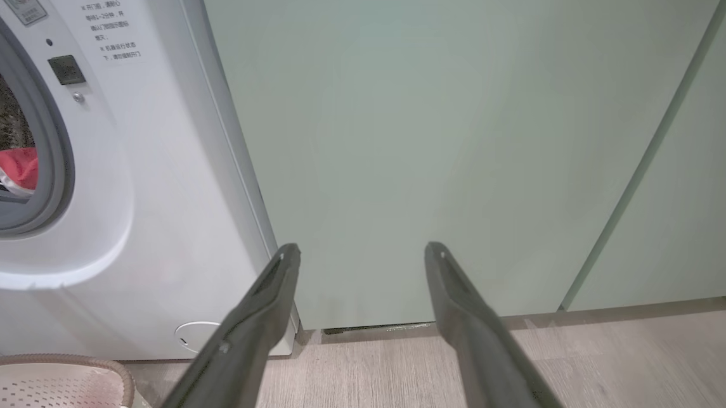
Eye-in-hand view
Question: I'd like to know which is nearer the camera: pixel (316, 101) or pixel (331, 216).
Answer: It looks like pixel (316, 101) is nearer.

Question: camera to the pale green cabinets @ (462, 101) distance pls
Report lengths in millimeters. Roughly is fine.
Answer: Somewhere near 293 mm.

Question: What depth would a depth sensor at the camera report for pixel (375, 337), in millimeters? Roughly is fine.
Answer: I'd say 582 mm.

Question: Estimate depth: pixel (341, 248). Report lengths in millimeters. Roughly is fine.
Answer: Roughly 393 mm from the viewpoint.

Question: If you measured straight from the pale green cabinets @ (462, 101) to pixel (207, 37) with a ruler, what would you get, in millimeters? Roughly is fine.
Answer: ~226 mm

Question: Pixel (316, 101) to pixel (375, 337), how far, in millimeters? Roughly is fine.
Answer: Somewhere around 464 mm.

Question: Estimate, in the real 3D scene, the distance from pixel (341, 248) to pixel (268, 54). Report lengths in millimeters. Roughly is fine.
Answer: Best guess: 227 mm.

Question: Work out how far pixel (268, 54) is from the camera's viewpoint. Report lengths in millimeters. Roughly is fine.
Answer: Depth: 263 mm.

